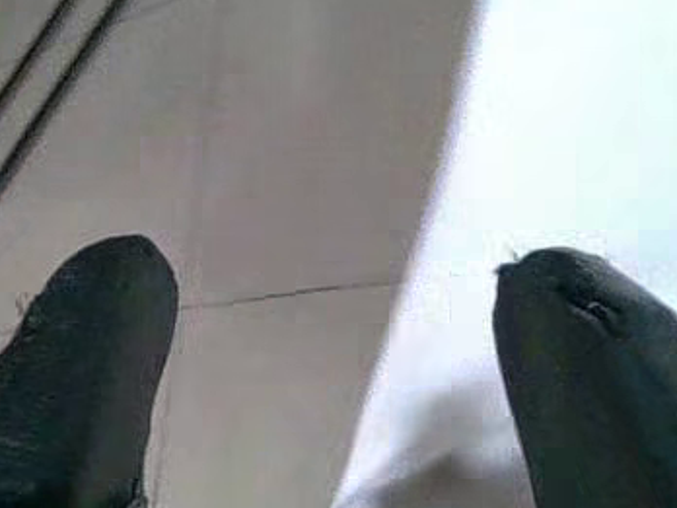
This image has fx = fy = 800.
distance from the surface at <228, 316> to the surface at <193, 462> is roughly 167 mm
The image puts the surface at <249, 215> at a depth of 965 mm.
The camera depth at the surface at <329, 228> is 909 mm.
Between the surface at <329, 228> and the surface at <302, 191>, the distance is 65 mm.
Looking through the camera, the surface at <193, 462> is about 870 mm away.
